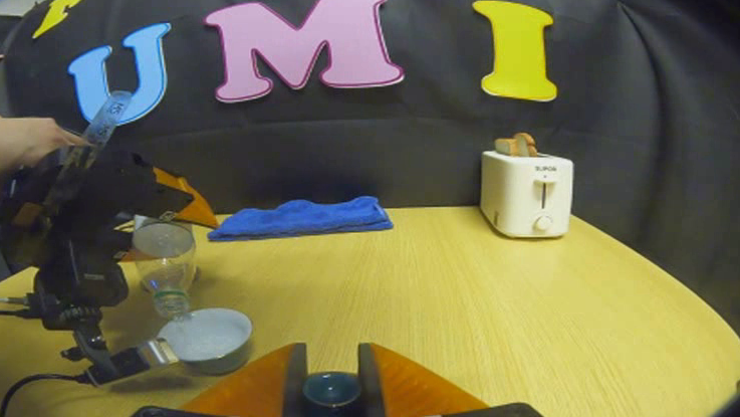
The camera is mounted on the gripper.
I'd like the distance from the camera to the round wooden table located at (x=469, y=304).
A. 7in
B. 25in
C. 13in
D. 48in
C
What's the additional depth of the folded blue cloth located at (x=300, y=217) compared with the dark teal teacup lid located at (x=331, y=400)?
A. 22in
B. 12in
A
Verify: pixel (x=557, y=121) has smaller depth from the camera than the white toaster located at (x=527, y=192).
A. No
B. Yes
A
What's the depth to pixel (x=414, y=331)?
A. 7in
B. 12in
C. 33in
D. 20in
B
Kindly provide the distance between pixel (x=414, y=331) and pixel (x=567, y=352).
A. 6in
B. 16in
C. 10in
A
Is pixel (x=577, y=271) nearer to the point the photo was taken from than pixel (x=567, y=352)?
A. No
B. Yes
A
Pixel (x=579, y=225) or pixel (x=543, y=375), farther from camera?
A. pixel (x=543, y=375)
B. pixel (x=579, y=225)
B
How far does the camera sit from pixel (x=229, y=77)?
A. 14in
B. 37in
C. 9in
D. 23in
D
